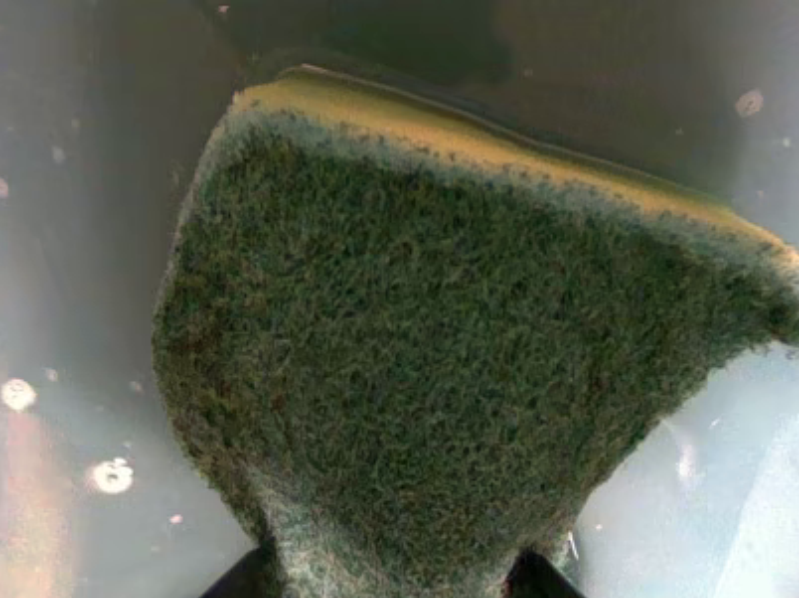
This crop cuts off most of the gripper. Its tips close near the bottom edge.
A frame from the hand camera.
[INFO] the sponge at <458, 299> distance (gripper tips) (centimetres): 5
